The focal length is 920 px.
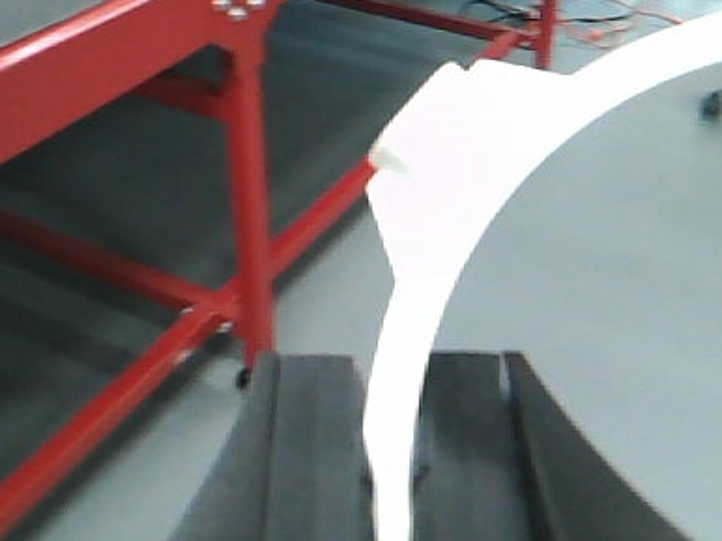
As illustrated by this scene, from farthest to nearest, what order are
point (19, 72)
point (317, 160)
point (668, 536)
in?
point (317, 160) → point (19, 72) → point (668, 536)

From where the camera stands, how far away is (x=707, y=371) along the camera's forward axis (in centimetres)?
151.9

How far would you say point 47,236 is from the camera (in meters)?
1.76

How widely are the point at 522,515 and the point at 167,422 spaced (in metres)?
1.52

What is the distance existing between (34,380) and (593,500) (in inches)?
66.18

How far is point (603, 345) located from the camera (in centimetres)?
157.9

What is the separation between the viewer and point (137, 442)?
152.8 centimetres

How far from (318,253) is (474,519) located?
5.932ft

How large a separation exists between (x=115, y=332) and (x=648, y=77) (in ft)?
5.56

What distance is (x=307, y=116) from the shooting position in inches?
92.28

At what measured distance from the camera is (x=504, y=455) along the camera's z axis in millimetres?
96

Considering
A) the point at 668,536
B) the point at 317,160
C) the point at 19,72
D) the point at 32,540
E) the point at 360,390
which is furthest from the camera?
the point at 317,160

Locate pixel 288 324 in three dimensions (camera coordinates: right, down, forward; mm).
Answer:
(-130, 99, 1730)

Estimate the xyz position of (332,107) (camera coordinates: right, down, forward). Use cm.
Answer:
(-7.3, -41.7, 237.8)

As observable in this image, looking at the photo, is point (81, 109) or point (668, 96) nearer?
point (668, 96)

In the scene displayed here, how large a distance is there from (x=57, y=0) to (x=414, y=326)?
3.320 ft

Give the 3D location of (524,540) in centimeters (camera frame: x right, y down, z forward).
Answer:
(1.5, 2.4, 8.7)

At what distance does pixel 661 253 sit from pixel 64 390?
3.659 ft

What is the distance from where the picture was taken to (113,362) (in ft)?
5.53

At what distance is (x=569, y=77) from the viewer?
13.8 centimetres

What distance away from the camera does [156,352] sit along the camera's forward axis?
1.49 metres

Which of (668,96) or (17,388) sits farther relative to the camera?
(17,388)

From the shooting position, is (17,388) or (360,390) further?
(17,388)
